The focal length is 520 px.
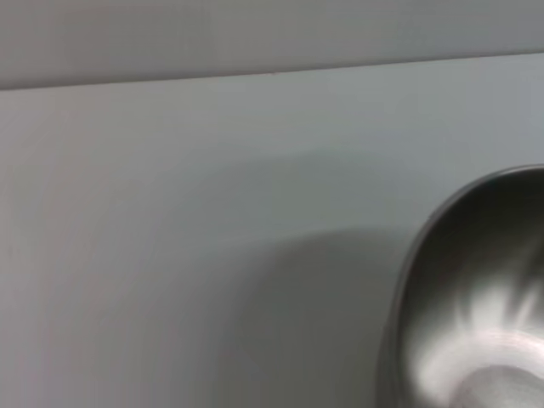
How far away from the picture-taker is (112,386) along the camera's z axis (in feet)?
0.847

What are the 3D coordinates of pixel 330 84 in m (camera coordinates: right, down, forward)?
(0.050, -0.095, 0.404)

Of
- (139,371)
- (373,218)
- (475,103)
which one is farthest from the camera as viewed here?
(475,103)

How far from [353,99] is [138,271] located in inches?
8.26

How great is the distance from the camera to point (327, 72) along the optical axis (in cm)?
41.1

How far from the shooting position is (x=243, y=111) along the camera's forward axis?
1.234 ft

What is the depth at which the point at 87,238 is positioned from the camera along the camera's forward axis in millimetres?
303

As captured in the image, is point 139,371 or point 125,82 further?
point 125,82

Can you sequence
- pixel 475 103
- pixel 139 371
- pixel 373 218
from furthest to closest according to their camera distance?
pixel 475 103 → pixel 373 218 → pixel 139 371

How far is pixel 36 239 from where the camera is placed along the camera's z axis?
0.299m

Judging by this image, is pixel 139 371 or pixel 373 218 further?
pixel 373 218

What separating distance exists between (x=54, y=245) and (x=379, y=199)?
0.668ft

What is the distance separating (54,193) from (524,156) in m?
0.327

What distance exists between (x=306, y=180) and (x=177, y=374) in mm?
150

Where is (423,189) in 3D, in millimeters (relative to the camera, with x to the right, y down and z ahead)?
(107, -11, 354)

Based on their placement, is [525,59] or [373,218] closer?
[373,218]

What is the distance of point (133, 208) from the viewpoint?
0.318 meters

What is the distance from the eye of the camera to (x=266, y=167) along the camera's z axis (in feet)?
1.147

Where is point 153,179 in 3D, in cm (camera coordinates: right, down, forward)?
(-7.2, -1.7, 33.2)

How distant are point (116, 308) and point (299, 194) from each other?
134mm

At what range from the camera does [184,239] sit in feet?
1.018

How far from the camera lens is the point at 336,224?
32.9cm

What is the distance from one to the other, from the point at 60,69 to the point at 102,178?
9.6 centimetres
